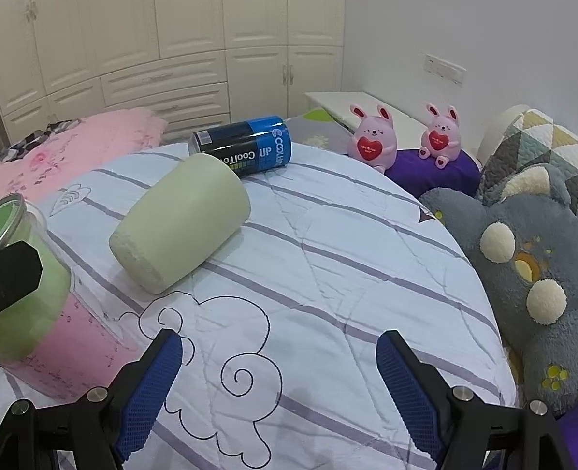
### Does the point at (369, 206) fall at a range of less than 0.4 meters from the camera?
yes

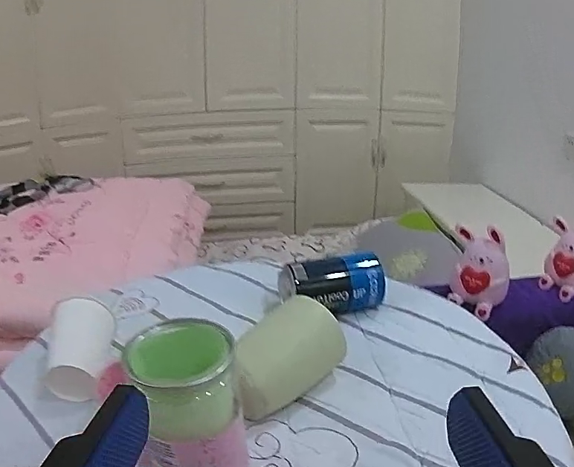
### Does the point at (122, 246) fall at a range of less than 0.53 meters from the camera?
no

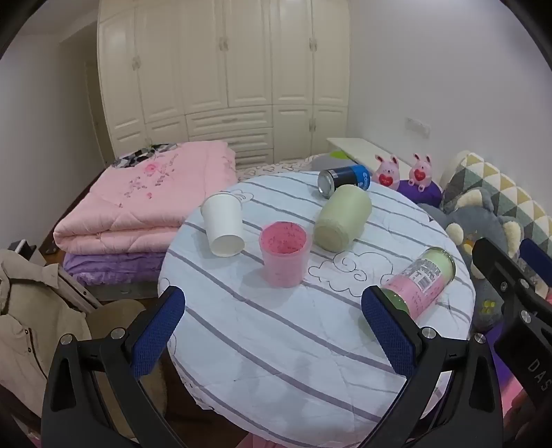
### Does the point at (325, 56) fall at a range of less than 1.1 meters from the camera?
no

